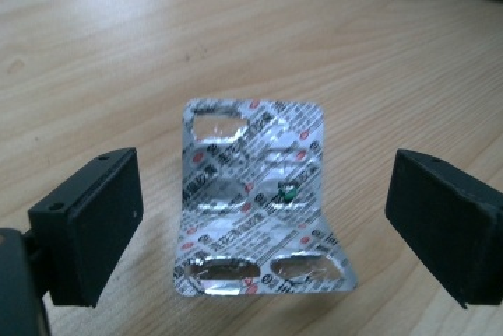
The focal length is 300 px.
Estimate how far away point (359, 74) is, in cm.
17.1
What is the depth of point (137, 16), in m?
0.172
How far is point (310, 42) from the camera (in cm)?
17.8
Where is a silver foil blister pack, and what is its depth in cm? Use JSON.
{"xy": [253, 200], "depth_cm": 12.2}
